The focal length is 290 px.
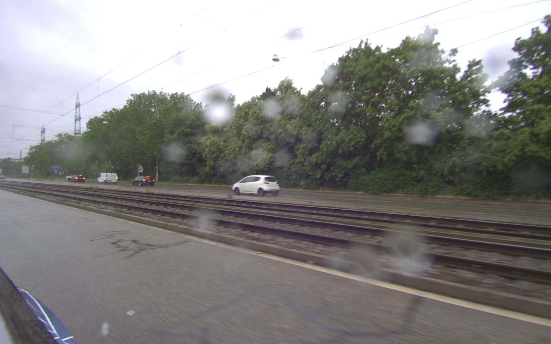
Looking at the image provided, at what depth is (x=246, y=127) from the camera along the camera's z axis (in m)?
35.7

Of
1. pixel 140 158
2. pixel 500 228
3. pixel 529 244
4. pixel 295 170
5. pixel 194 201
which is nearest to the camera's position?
pixel 529 244

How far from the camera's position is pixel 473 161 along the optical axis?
17.0 meters

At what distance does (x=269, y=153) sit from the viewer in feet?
103

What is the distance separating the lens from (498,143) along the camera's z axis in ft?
57.5

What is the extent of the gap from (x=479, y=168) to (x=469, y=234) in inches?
543

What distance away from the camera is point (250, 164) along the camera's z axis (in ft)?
111

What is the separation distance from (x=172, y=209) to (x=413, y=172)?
734 inches

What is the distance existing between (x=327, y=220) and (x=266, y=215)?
2.54m

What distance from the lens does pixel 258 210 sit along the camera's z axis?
1320cm

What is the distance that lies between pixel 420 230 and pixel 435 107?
19.8 metres

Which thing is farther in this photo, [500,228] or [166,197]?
[166,197]

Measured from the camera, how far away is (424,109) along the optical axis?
67.6ft

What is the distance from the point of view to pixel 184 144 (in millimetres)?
42424

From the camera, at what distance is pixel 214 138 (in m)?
39.3

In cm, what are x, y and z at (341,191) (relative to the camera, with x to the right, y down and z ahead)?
(636, 181, 2592)

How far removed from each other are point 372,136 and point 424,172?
507 cm

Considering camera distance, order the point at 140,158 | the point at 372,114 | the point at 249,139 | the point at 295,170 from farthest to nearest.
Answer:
the point at 140,158, the point at 249,139, the point at 295,170, the point at 372,114

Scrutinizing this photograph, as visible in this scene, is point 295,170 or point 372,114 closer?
point 372,114

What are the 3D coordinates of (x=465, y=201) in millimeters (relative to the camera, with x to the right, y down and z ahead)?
(12503, 1913, 18433)

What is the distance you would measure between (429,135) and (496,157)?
3815 mm

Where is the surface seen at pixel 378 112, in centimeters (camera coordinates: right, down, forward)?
(854, -451, 2268)

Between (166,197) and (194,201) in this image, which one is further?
(166,197)
